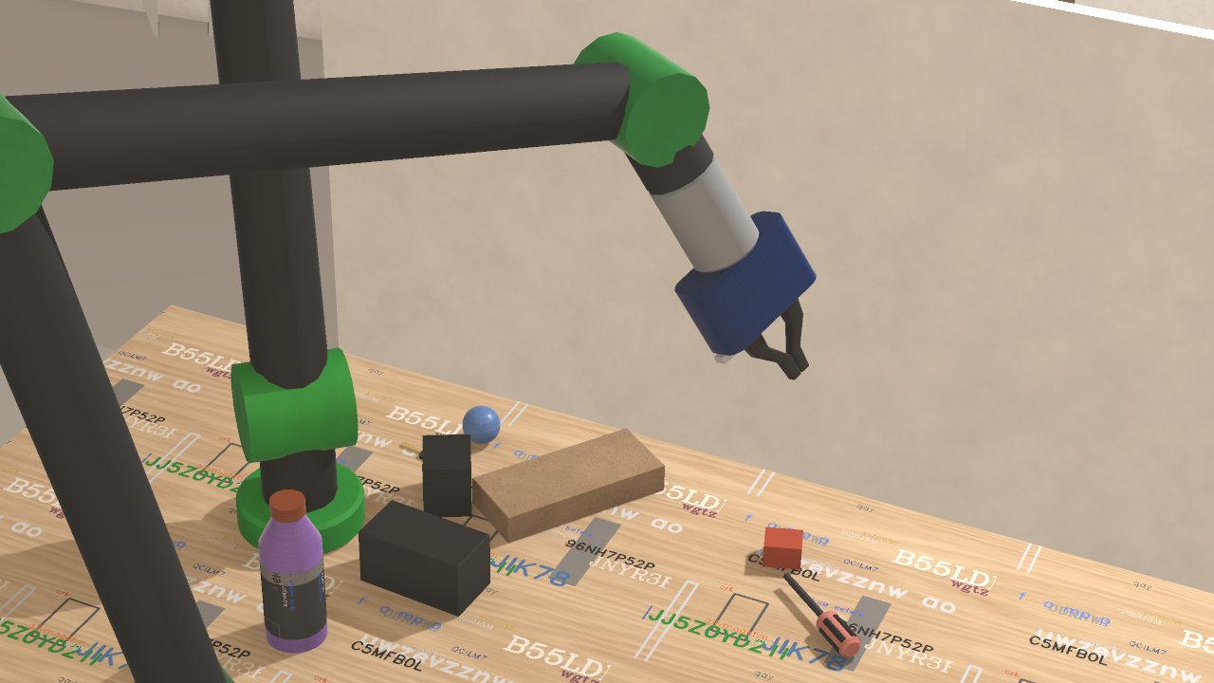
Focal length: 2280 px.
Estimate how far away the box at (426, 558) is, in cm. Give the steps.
Physical size ≈ 12.5 cm
Edge pixels: (358, 534), (490, 581)
Size in pixels = √((490 − 358)² + (581 − 534)²) = 140 px
Depth = focal length × physical size ÷ size in pixels = 2280 × 12.5 ÷ 140 = 203.6 cm
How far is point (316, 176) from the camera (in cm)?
457.1
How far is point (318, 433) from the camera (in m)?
2.04
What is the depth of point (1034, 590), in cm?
207.1
